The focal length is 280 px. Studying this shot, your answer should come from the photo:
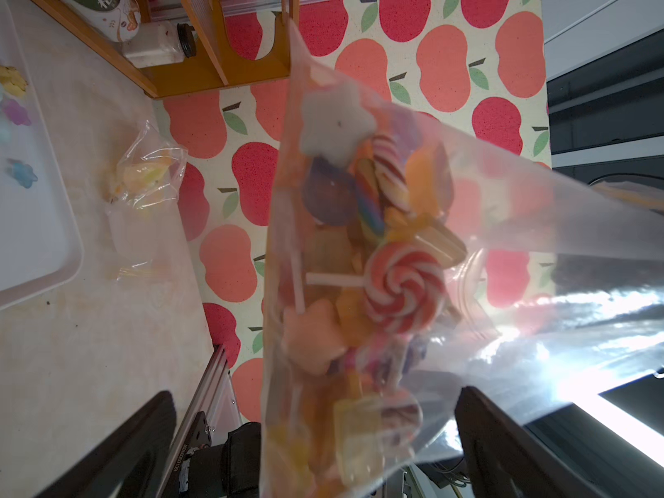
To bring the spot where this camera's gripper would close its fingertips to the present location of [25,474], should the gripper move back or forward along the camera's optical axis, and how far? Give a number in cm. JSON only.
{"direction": "forward", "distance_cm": 10.1}

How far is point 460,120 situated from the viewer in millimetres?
722

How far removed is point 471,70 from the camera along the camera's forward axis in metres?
0.71

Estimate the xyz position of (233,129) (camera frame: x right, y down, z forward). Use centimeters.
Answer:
(-23.7, -26.5, 63.9)

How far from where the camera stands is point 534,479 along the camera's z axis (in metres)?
0.07

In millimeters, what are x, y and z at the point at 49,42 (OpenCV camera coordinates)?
(-323, -220, 289)

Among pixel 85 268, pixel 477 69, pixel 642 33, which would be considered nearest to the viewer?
pixel 85 268

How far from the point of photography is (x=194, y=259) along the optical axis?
670 millimetres

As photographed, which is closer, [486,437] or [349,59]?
[486,437]

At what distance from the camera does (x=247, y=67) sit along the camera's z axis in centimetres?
52.6

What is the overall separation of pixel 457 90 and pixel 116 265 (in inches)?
31.32

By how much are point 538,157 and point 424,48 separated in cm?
40.0

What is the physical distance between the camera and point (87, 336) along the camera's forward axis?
276mm

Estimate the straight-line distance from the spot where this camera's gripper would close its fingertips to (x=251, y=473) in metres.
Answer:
0.40

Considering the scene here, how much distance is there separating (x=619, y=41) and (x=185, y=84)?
2200 mm

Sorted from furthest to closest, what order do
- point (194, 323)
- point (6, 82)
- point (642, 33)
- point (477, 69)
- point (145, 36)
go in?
point (642, 33), point (477, 69), point (194, 323), point (145, 36), point (6, 82)

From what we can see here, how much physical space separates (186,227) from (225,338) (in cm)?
28.5

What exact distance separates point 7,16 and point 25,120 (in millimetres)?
87

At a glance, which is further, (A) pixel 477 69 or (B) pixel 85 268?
(A) pixel 477 69

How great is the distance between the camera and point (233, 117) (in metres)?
0.64

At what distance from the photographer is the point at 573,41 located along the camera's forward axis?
5.662 ft

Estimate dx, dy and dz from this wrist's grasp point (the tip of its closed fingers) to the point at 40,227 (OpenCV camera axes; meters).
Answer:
(-0.264, -0.067, 0.143)

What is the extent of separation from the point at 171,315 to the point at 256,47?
57.5 cm

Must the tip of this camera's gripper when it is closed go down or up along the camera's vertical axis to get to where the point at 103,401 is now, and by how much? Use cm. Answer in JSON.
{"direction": "down", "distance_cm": 10.5}

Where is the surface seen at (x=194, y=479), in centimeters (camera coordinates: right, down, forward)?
(-20.2, 31.4, 39.7)

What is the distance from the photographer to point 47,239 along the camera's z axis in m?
0.24

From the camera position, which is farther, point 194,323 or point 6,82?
point 194,323
